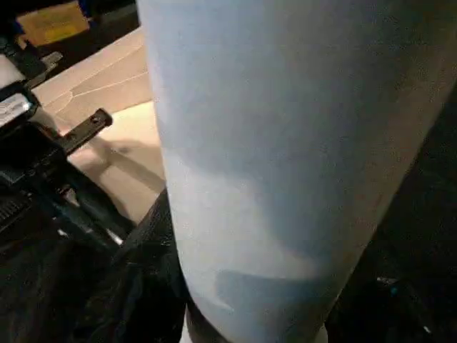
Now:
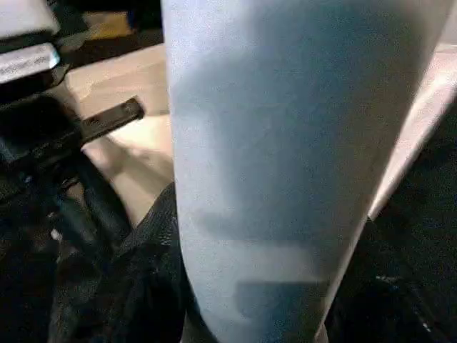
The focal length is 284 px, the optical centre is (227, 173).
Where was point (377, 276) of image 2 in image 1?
on the gripper
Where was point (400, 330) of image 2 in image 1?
on the gripper
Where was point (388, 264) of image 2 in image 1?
on the gripper
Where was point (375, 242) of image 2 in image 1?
on the gripper
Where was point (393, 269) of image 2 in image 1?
on the gripper
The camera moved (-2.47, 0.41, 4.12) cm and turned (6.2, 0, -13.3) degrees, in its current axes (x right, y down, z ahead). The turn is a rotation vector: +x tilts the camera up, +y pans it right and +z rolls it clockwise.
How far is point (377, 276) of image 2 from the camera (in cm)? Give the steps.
In image 1: it moves with the camera, so can't triangulate
Depth ~ 6.3 cm
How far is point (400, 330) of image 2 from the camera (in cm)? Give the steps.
In image 1: it moves with the camera, so can't triangulate
Depth ~ 5.8 cm
